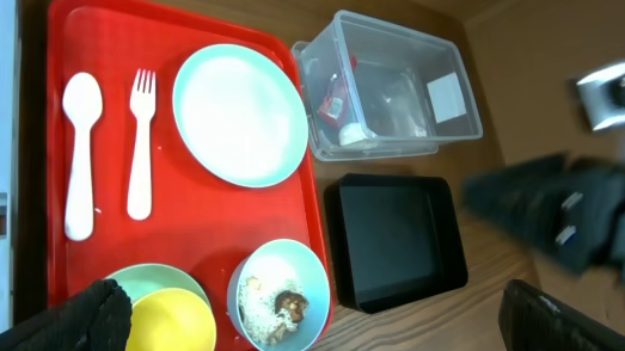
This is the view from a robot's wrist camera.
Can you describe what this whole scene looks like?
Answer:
A red tray on a wooden surface holds a white plastic spoon and fork, a pale plate and some small bowls, one of them with whitish bits and a brown lump inside. Beside the tray are a clear plastic container and an empty black one. Dark gripper parts show at the edges of the view, along with a blurry dark shape on the right.
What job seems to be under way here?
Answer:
Seemingly setting out or clearing tableware
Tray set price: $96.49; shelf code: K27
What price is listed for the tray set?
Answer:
$96.49
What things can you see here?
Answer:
There is a red tray, a white spoon and fork, a pale plate, several bowls, a clear plastic container and a black container.
Distance from camera to the point @ 336,97: does it exceed 1 m? Yes or no?
Answer:
No.
